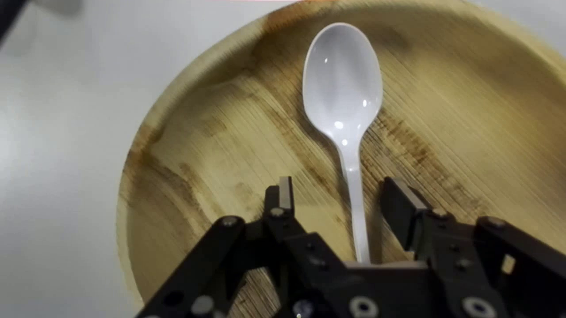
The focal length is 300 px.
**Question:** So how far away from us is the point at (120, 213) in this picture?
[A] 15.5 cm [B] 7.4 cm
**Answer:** A

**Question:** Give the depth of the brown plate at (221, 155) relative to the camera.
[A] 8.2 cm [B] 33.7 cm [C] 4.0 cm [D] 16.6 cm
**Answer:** D

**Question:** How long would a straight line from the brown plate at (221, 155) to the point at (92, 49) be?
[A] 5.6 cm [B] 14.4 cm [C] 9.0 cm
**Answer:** C

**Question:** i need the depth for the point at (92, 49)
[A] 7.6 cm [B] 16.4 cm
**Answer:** B

